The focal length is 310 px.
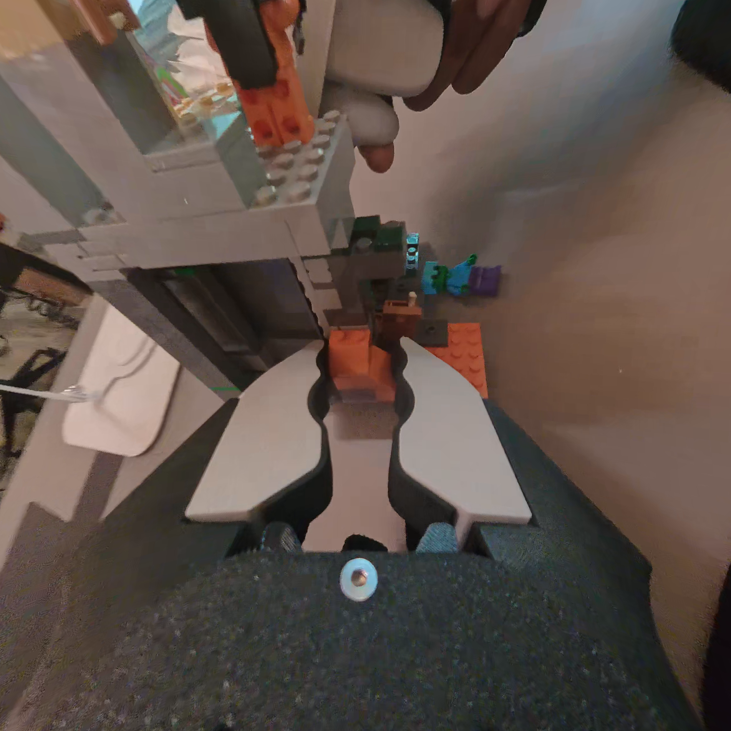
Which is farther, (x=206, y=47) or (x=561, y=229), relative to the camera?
(x=206, y=47)

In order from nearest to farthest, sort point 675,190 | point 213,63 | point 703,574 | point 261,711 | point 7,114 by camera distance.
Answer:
point 261,711 → point 7,114 → point 703,574 → point 675,190 → point 213,63

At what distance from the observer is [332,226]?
84mm

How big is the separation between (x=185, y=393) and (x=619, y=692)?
30.1 centimetres

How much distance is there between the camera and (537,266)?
6.94 inches

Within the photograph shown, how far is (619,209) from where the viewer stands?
0.547ft

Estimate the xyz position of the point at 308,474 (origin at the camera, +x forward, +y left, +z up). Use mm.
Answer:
(69, 13, -25)

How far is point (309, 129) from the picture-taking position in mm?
88

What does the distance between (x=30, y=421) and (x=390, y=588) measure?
9.166ft

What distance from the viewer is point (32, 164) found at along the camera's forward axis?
7.2 cm

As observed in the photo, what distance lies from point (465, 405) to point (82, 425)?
1.310 feet

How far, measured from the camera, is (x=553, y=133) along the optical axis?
0.197 m

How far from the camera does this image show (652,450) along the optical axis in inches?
5.21

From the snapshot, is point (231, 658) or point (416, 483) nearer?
point (231, 658)

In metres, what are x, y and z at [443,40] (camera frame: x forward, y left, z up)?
(0.113, -0.028, 0.118)

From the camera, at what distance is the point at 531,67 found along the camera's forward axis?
22.0 centimetres

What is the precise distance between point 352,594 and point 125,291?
0.113m

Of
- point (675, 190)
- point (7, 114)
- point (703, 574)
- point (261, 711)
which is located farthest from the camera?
point (675, 190)

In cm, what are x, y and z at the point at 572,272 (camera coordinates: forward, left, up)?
(16.7, -11.2, 5.0)

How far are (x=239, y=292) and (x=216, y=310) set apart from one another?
0.011 metres

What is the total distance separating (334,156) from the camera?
86 mm

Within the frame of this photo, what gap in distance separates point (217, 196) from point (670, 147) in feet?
0.756

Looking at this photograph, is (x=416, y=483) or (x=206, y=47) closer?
(x=416, y=483)
